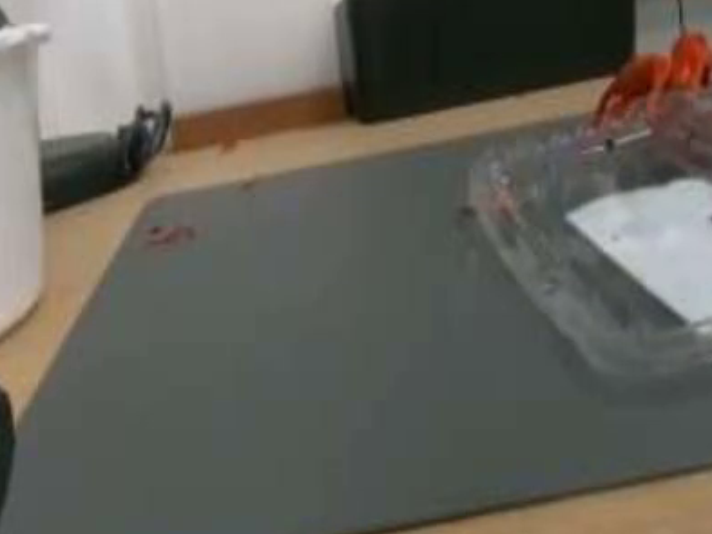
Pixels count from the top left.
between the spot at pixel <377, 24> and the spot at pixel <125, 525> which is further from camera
The spot at pixel <377, 24> is the more distant one.
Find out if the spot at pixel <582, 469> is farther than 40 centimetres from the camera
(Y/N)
N
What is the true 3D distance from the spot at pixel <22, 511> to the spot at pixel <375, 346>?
They're about 11.2 centimetres apart.
